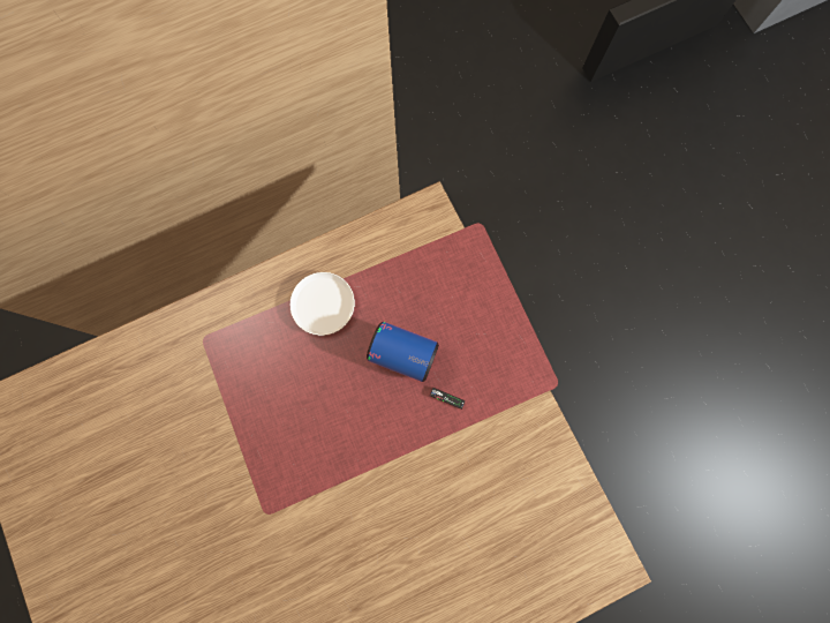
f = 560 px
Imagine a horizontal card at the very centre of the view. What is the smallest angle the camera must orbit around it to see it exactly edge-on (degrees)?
78°.
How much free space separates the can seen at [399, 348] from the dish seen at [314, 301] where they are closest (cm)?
5.7 cm.
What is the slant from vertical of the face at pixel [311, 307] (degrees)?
90°.
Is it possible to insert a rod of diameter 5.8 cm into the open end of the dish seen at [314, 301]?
Yes.
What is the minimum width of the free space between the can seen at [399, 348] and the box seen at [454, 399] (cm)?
2.0 cm.
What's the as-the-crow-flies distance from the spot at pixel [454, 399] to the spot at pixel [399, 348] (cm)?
14.1 cm.
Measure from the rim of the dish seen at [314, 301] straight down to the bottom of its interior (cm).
1.5 cm.
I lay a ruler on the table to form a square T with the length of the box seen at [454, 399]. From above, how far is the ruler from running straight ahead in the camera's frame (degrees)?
23°.
